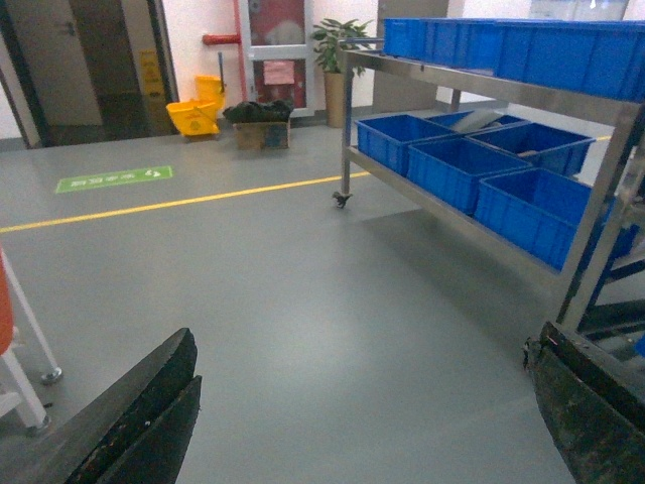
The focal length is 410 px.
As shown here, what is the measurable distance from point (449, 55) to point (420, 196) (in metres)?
0.589

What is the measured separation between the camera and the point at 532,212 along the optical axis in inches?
51.51

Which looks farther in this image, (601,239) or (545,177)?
(545,177)

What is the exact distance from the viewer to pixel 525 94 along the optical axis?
3.908 feet

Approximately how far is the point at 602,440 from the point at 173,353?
0.088 m

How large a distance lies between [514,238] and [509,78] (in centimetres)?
52.3

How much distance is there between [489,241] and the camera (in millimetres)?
1460

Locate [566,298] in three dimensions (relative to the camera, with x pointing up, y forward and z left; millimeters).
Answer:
(-138, 1196, -688)

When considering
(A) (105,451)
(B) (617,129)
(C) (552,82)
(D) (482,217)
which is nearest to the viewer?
(A) (105,451)

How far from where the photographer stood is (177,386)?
0.087m

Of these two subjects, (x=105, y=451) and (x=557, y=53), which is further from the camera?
(x=557, y=53)

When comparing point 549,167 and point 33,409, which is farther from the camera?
point 549,167

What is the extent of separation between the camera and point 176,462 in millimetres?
101

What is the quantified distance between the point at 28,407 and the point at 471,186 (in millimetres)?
1594

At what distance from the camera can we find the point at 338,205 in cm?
261.6

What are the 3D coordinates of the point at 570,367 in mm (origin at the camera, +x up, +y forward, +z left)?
(-25, 88, -51)

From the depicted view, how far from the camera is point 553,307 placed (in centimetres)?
123.9

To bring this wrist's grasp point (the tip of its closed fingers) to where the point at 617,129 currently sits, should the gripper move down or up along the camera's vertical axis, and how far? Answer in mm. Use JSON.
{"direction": "up", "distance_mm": 311}

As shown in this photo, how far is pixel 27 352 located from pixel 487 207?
1619 mm

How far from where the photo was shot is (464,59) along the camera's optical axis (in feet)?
5.335

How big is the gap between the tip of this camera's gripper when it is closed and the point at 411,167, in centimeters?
186.6

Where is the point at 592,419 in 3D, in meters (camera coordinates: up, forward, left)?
(-0.034, 0.082, -0.052)

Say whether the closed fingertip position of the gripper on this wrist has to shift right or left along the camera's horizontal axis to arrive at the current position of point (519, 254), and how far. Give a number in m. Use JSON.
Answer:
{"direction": "right", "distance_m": 0.611}

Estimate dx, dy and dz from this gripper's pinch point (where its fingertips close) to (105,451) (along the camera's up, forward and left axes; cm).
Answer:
(-1.0, -3.4, 4.5)

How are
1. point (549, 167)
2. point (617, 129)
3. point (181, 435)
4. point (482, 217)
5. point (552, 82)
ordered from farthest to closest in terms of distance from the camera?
1. point (549, 167)
2. point (482, 217)
3. point (552, 82)
4. point (617, 129)
5. point (181, 435)

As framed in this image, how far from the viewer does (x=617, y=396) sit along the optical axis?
7.6 cm

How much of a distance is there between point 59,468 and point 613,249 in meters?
1.233
